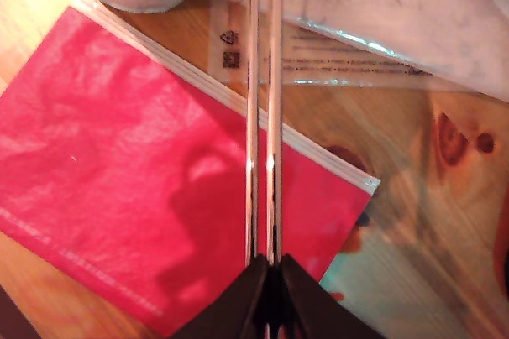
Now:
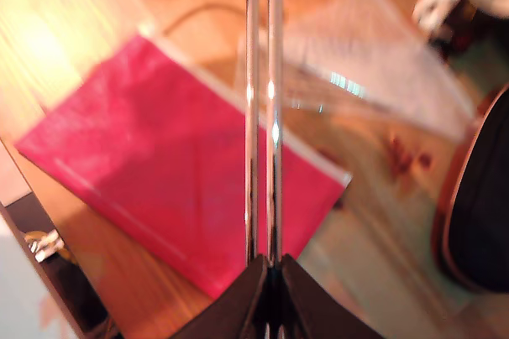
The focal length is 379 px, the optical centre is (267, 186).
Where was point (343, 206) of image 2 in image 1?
[370, 219]
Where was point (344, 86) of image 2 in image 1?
[363, 46]
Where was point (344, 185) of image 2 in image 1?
[370, 191]
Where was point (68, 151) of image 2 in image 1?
[1, 185]
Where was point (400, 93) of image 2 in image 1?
[446, 46]
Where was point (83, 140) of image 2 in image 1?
[18, 168]
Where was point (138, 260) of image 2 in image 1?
[104, 318]
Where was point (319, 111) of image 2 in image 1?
[329, 86]
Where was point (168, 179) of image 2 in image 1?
[131, 208]
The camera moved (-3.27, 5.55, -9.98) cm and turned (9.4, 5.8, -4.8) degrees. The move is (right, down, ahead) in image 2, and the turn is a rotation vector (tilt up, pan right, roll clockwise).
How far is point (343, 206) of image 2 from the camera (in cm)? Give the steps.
In image 1: (370, 219)
Lens distortion: small
Corrected for the turn = (370, 219) rotated by (-9.4, -5.8, 4.8) degrees = (326, 289)
Disparity in y = 289 - 206 = 83 px
Pixels from centre = 289 - 186 = 103 px
Depth = (focal length × move down - pixels from centre × move ahead) / disparity = (379 × 5.55 - 103 × (-9.98)) / 83 = (2103.45 - (-1027.94)) / 83 = 3131.39 / 83 = 37.7 cm
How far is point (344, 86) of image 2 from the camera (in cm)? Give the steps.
In image 1: (363, 46)
Lens distortion: small
Corrected for the turn = (363, 46) rotated by (-9.4, -5.8, 4.8) degrees = (328, 122)
Disparity in y = 122 - 86 = 36 px
Pixels from centre = 122 - 186 = -64 px
Depth = (focal length × move down - pixels from centre × move ahead) / disparity = (379 × 5.55 - (-64) × (-9.98)) / 36 = (2103.45 - 638.72) / 36 = 1464.73 / 36 = 40.7 cm
